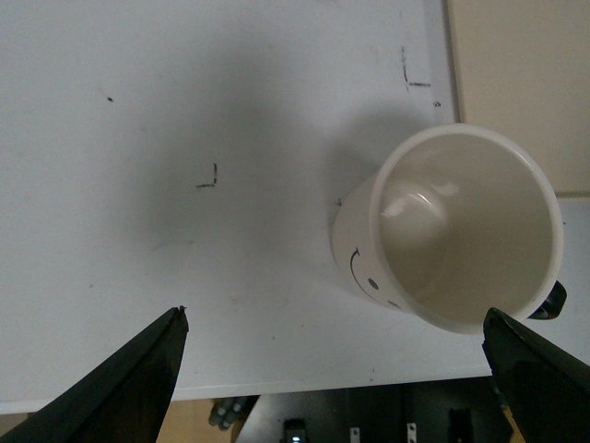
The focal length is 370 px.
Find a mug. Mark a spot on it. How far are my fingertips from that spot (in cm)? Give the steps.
Where the fingertips would meet: pixel (326, 304), depth ≈ 10.2 cm
Mug: pixel (453, 227), depth ≈ 24.1 cm
Forward = object depth − fingertip depth = 24.1 − 10.2 = 13.9 cm
Right of the fingertips ≈ 9.5 cm
Down from the fingertips ≈ -2.1 cm
Distance = √(forward² + right² + down²) = √(13.9² + 9.5² + (-2.1)²) = 17.0 cm
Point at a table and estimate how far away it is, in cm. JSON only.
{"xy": [138, 111], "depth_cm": 22.9}
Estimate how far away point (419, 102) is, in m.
0.26
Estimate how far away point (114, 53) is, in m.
0.23
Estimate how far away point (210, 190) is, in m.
0.23
